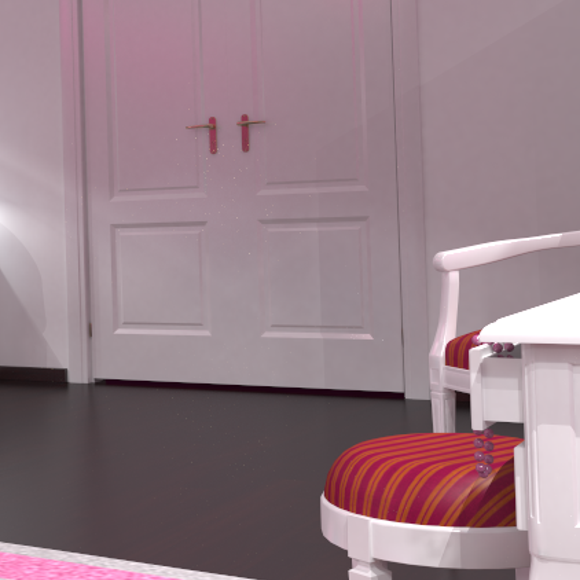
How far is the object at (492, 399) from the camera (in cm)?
120.3
